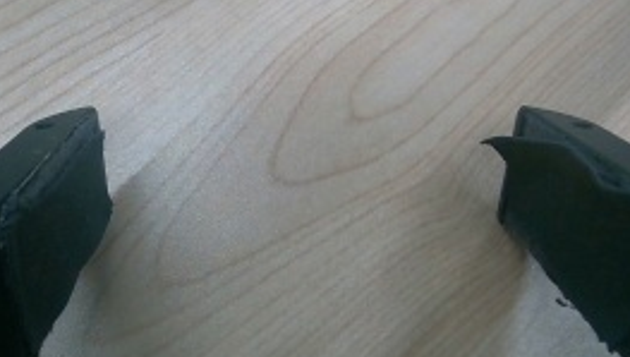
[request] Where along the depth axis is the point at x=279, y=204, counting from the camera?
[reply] I'd say 10 cm.
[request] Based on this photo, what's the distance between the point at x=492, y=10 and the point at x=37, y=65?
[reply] My estimate is 11 cm.
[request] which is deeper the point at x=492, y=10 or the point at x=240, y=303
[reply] The point at x=492, y=10 is further.
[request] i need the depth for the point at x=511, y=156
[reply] 9 cm, roughly.
